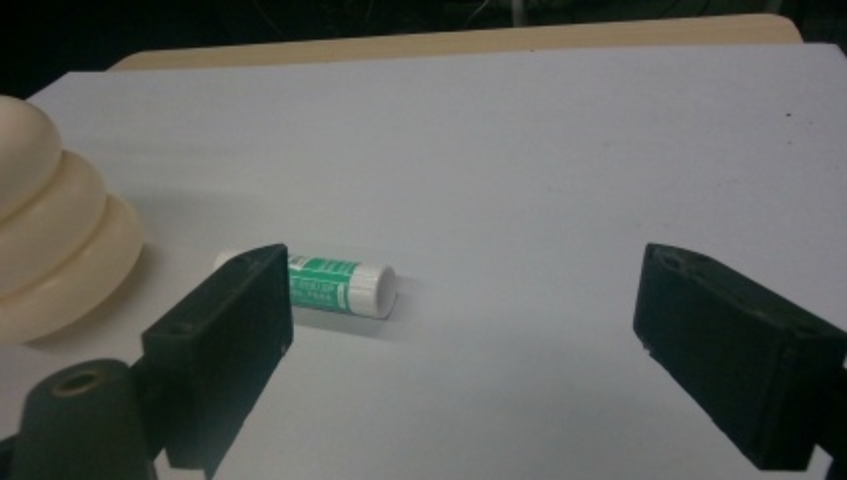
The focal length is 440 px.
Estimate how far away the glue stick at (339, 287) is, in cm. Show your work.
Real span: about 2.4 cm
Endpoints: (336, 310), (344, 260)
Span in pixels = sqrt((344 - 336)^2 + (310 - 260)^2) = 51 px
Distance from the camera = focal length * real span / span in pixels = 440 * 2.4 / 51 = 20.7 cm
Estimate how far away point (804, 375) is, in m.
0.06
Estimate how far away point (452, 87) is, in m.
0.35
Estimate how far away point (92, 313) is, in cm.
25.7
